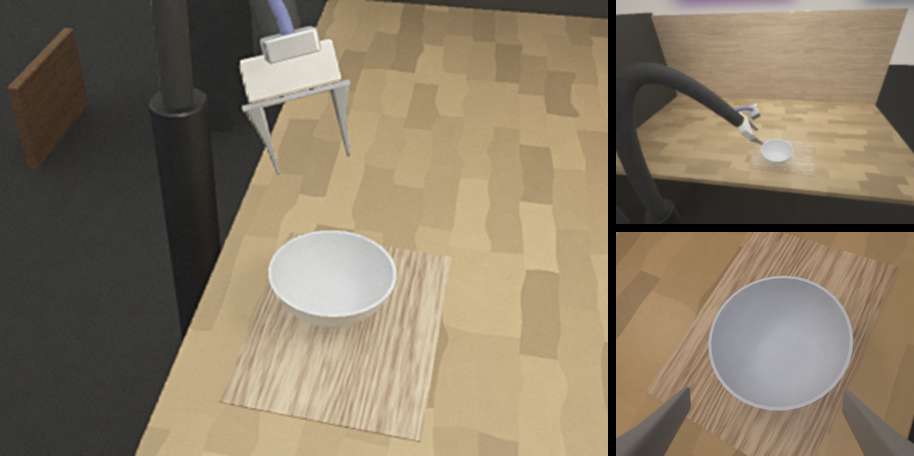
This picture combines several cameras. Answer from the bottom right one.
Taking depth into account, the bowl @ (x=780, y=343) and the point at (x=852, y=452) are 13.6cm apart.
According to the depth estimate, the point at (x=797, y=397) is 23.5cm from the camera.
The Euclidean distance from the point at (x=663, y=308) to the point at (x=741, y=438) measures 20.5cm.
